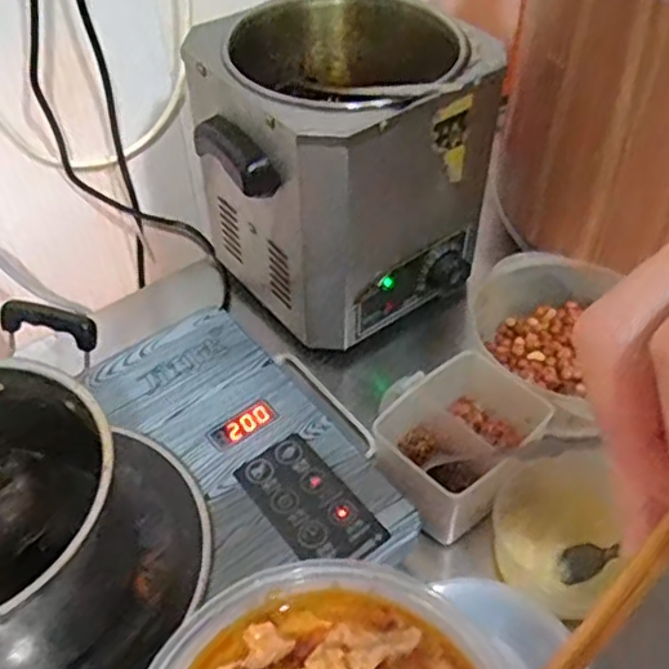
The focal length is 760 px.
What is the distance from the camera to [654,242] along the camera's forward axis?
2.272ft

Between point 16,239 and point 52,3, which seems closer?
point 52,3

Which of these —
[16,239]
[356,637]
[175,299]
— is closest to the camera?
[356,637]

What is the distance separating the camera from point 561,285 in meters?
0.72

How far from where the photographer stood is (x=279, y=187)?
0.61 metres

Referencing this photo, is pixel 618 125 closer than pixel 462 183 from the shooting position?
Yes

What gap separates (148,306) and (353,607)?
0.64 m

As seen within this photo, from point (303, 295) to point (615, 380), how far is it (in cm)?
51.0

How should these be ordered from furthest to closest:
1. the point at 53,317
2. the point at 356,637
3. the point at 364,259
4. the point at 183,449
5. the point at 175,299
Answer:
the point at 175,299, the point at 364,259, the point at 183,449, the point at 53,317, the point at 356,637

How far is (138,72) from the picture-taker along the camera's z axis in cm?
77.8

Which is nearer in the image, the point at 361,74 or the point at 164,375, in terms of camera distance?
the point at 164,375

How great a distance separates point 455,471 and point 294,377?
151 millimetres

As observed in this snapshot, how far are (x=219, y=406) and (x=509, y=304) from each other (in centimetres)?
30.4

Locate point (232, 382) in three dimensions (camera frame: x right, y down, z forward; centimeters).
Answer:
(-8.4, 3.9, 62.7)

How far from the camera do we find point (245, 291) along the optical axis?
30.84 inches

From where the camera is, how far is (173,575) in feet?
1.67

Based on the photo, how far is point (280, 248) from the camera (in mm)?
663

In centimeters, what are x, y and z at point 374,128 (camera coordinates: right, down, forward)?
(2.9, -15.2, 55.9)

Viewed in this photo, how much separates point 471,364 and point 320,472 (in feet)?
0.52

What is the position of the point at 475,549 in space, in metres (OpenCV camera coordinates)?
(0.111, 0.171, 0.603)

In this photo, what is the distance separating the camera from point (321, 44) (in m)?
0.69

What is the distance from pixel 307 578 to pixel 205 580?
22.9 centimetres

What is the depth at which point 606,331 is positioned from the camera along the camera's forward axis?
0.584 feet
